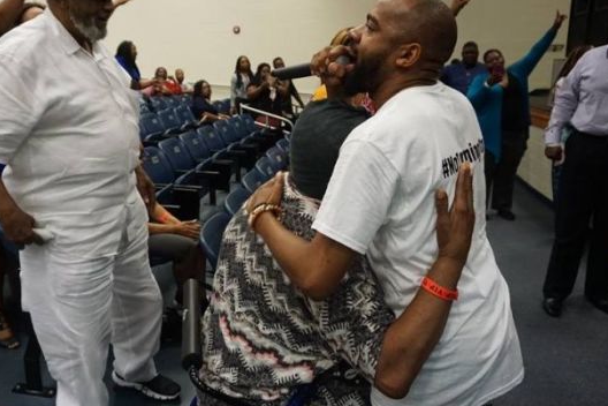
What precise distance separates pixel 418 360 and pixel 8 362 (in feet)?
7.07

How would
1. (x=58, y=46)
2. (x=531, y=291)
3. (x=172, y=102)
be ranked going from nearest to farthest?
(x=58, y=46)
(x=531, y=291)
(x=172, y=102)

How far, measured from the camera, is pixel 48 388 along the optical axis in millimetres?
2089

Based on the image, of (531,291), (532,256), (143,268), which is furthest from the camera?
(532,256)

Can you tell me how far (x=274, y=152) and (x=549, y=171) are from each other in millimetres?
3076

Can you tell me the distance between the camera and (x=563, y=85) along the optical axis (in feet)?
9.43

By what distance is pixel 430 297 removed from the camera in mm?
817

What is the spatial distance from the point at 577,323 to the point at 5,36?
3.00m

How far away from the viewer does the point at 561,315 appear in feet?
9.85

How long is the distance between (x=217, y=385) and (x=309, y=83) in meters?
9.72

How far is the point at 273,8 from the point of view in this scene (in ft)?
31.9

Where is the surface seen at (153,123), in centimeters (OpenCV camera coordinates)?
(-178, -94, 597)

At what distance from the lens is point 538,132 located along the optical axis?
599 centimetres

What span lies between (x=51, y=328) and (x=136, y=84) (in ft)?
10.6

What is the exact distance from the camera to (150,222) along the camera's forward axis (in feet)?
7.95

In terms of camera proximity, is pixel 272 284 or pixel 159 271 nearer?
pixel 272 284

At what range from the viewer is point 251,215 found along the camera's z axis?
2.97 ft

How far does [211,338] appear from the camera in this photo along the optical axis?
3.40ft

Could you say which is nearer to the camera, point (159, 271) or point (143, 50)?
point (159, 271)

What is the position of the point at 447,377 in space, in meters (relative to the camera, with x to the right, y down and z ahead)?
(0.23, 0.29, 0.87)

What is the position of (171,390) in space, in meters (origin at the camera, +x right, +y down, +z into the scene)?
(-0.54, 0.76, 2.09)

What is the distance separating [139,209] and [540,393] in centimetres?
184

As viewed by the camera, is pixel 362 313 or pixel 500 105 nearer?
pixel 362 313
